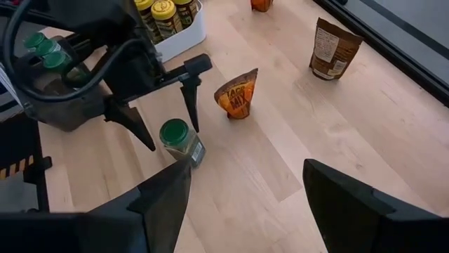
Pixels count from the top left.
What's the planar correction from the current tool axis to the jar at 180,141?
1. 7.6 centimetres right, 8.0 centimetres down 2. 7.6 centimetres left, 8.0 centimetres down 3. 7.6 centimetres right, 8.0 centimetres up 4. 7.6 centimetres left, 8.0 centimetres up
2. 7.6 centimetres left, 8.0 centimetres down
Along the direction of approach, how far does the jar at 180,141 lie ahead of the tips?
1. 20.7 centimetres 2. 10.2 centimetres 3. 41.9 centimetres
1. 20.7 centimetres
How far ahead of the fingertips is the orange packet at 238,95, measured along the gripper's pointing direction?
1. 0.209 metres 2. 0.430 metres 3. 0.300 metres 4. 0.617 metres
3. 0.300 metres
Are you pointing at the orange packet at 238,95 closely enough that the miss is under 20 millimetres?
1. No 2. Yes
1. No
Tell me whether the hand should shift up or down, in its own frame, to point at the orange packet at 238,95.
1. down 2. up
1. down
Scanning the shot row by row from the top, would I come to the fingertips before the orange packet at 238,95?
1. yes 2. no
2. no
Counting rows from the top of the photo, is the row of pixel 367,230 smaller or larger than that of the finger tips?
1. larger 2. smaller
1. larger
